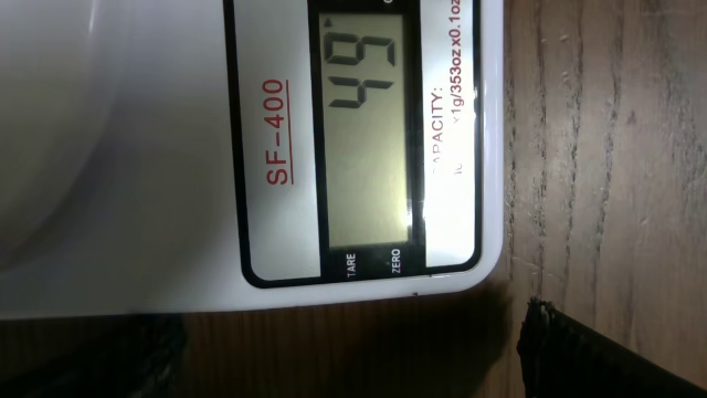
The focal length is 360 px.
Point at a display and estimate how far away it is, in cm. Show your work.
Location: (361, 43)
Edges: (324, 130), (406, 127)
Span in pixels = √((406 - 324)² + (130 - 127)²) = 82 px
Real span ≈ 2.0 cm
Depth = focal length · real span / span in pixels = 360 · 2.0 / 82 = 8.8 cm
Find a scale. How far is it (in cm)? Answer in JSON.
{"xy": [283, 178], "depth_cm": 8.3}
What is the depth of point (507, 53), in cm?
10.1
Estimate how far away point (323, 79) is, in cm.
8.3
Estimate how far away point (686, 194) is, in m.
0.106
